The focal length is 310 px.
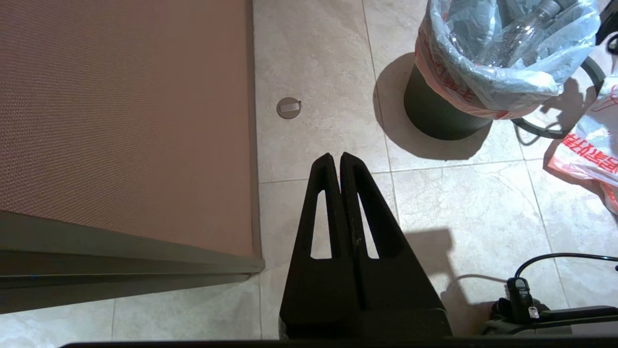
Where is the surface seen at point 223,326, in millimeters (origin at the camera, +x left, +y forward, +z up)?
(171, 635, -298)

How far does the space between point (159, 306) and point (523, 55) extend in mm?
822

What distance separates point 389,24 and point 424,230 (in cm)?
57.6

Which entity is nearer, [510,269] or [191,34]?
[191,34]

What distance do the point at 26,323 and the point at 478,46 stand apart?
105.9 cm

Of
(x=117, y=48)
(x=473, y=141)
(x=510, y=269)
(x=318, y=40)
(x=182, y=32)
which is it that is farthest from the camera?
(x=318, y=40)

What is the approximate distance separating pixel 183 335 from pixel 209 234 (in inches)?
15.44

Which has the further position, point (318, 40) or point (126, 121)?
point (318, 40)

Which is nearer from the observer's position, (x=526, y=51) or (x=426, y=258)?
(x=526, y=51)

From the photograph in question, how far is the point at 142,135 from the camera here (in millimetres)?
238

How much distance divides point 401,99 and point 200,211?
0.609 m

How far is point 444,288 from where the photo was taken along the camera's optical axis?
25.18 inches

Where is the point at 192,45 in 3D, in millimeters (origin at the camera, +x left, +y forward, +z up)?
(136, 370, 157)

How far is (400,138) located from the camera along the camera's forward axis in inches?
29.42

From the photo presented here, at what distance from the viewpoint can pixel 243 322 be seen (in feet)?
2.085

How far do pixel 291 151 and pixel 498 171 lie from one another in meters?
0.476

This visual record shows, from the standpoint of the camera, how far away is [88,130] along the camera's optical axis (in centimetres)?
18.0

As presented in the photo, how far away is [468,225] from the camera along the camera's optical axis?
674mm

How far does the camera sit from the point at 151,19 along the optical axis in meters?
0.270

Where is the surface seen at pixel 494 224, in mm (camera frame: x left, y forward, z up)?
(-400, 673, -99)

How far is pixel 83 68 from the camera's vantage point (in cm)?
18.1

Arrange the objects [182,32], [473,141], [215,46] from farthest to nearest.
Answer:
[473,141]
[215,46]
[182,32]

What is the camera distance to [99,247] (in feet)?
0.581
